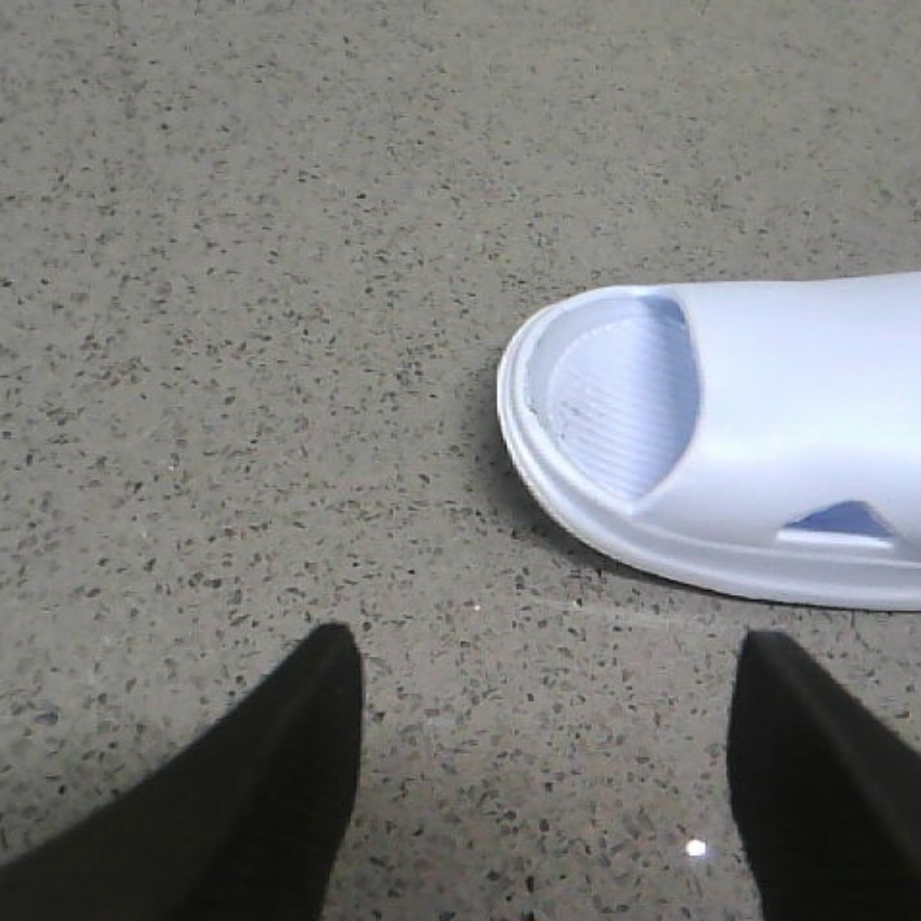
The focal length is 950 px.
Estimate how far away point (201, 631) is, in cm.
21.7
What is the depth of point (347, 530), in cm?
24.1
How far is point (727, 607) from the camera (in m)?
0.26
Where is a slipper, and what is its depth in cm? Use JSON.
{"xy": [827, 444], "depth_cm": 23.1}
